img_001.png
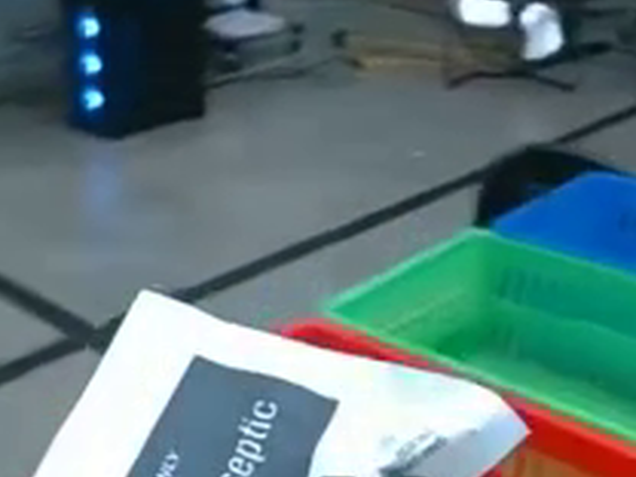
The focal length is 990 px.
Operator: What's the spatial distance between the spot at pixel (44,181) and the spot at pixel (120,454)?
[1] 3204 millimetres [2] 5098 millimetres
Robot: [1] 3204 millimetres
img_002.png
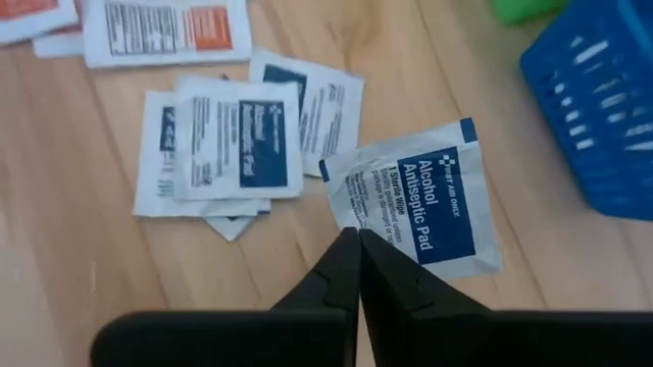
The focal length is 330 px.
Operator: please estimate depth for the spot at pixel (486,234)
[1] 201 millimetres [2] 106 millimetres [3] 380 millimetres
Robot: [2] 106 millimetres
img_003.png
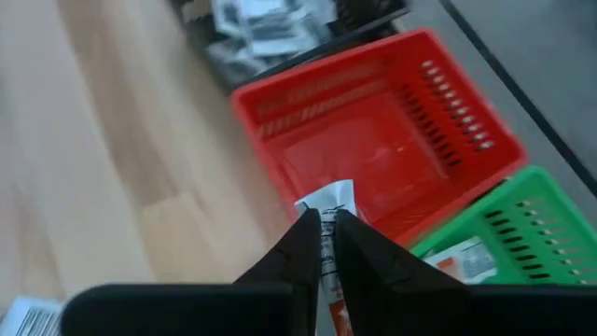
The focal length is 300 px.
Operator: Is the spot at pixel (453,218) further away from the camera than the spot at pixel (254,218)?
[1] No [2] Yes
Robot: [1] No
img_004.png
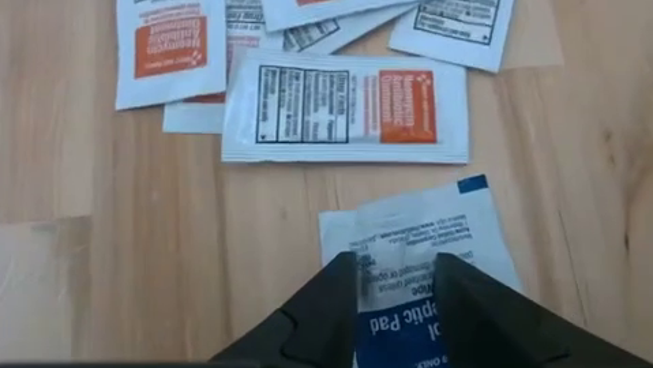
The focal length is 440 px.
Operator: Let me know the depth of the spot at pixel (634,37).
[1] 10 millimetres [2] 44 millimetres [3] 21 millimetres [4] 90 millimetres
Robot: [4] 90 millimetres
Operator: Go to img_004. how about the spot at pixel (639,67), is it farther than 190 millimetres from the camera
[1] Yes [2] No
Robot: [2] No
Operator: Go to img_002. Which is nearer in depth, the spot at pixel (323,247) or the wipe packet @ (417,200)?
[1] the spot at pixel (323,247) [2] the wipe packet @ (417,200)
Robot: [2] the wipe packet @ (417,200)
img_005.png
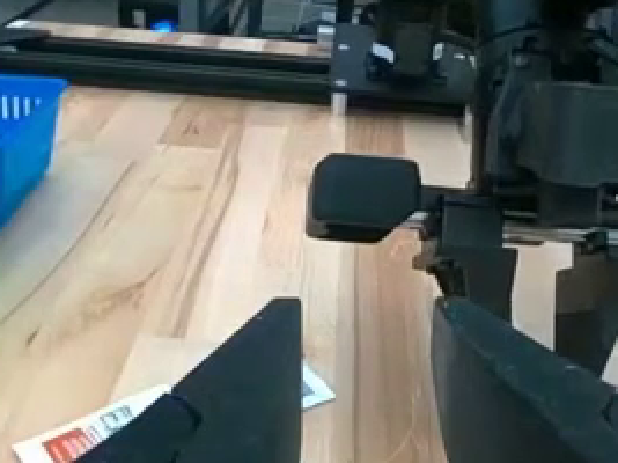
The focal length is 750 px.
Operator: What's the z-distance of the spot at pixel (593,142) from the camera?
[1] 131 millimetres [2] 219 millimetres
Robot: [2] 219 millimetres
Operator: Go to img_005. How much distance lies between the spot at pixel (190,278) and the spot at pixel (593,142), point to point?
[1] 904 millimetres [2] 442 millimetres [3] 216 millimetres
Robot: [3] 216 millimetres
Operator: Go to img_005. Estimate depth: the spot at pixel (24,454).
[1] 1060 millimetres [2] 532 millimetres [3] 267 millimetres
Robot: [3] 267 millimetres
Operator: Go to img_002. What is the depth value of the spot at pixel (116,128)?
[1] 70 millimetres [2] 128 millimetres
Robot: [2] 128 millimetres
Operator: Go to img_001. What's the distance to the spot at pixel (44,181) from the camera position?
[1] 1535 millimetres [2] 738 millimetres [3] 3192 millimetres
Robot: [3] 3192 millimetres
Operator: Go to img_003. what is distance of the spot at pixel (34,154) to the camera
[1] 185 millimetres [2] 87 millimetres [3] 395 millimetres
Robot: [1] 185 millimetres
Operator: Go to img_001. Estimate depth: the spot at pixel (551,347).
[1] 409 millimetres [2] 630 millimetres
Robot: [1] 409 millimetres
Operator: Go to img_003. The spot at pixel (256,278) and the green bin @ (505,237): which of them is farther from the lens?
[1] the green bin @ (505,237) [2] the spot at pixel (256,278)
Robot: [1] the green bin @ (505,237)
